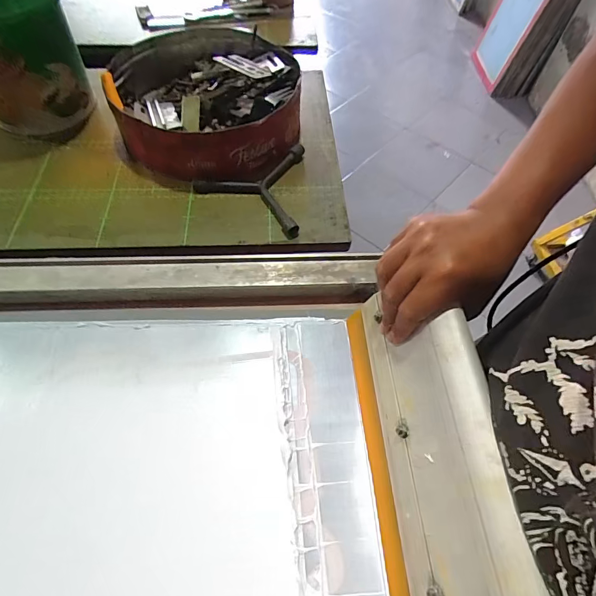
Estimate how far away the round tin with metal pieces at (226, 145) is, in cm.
56.3
